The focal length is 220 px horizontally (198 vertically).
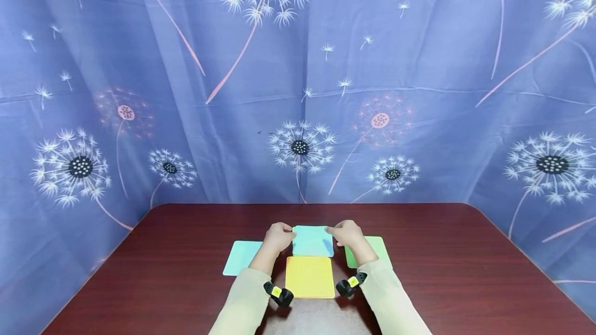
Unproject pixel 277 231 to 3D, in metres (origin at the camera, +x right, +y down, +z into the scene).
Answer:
(-0.039, 0.154, 0.477)

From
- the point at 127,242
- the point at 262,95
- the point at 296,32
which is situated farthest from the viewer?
the point at 127,242

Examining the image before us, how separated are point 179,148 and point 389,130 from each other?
53.8 centimetres

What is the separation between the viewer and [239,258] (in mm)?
525

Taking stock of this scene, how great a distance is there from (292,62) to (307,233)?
1.490ft

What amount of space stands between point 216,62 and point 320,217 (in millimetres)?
503

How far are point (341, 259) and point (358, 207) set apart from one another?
0.210 meters

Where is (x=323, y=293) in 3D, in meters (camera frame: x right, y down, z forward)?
(0.058, 0.284, 0.448)

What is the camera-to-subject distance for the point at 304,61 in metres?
0.444

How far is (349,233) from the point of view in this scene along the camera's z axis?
471 millimetres

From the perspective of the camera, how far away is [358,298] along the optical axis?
0.436 m

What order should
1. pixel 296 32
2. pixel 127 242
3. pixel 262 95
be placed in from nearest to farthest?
pixel 296 32
pixel 262 95
pixel 127 242

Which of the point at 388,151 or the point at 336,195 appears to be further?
the point at 336,195

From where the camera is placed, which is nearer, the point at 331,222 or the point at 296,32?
the point at 296,32

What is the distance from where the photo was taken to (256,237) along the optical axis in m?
0.586

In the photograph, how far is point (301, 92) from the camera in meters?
0.483

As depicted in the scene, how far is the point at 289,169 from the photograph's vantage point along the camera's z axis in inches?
24.46

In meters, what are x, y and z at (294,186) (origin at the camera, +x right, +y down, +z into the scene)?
(-0.002, 0.064, 0.660)

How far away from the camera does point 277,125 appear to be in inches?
21.24

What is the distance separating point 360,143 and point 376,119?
0.250 ft

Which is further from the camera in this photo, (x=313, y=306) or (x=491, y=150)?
(x=491, y=150)

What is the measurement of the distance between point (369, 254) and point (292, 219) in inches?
10.38

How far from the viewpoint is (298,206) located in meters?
0.700
